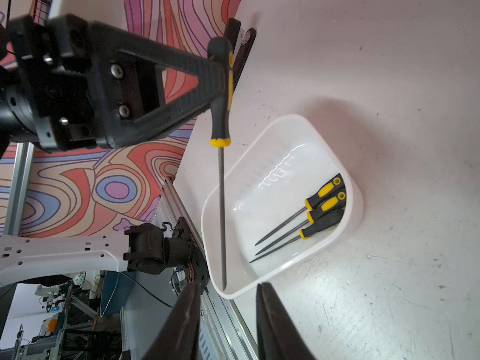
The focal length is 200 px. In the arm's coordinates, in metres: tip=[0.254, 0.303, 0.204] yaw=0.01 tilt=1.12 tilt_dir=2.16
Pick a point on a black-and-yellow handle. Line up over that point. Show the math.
Black-and-yellow handle: at (220, 51)
Where the gripper would land: (370, 281)
Error right in the image ≈ 0.007 m (measured in the arm's xy plane; from this camera angle, the point appears left of the landing spot)
Error up in the image ≈ 0.129 m
Image right, in the arm's axes = (cos(yaw), sin(yaw)) = (cos(0.01), sin(0.01)) = (1.000, 0.010)
Image up, in the arm's axes = (-sin(yaw), cos(yaw)) = (-0.010, 1.000)
Move = error right × image right + error up × image up = 0.007 × (1.000, 0.010) + 0.129 × (-0.010, 1.000) = (0.006, 0.129) m
New position = tip + move = (0.254, 0.303) + (0.006, 0.129) = (0.260, 0.432) m
Length of the move = √(0.006² + 0.129²) = 0.129 m
Already lined up (within 0.02 m)? 0.129 ≥ 0.02, so no
